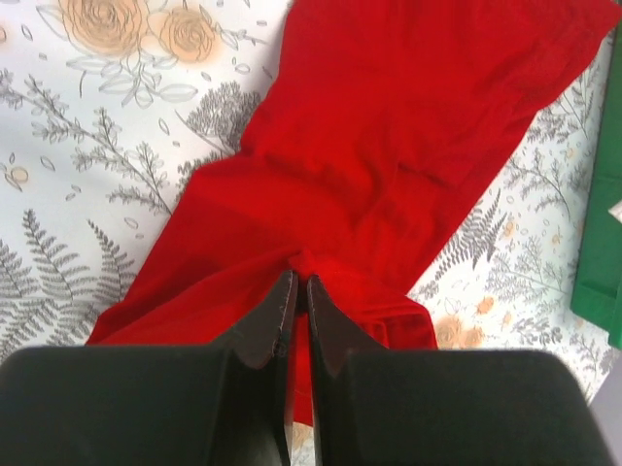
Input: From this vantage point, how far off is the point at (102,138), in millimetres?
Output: 204 millimetres, roughly.
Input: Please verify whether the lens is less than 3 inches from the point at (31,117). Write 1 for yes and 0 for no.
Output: 0
